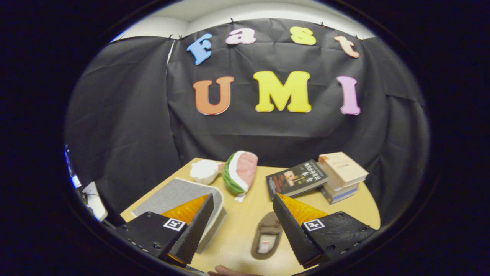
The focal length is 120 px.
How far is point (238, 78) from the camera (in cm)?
73.1
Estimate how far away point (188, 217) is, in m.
0.081
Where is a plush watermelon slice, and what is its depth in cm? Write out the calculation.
Pixel: (240, 165)
Edges: (224, 165), (254, 177)
Span in the image = √((254 - 224)² + (177 - 165)²) = 32 px
True span ≈ 14.6 cm
Depth = focal length · true span / span in the image = 120 · 14.6 / 32 = 54.8 cm
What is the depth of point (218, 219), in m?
0.323
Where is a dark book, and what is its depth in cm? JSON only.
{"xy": [289, 182], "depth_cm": 47.6}
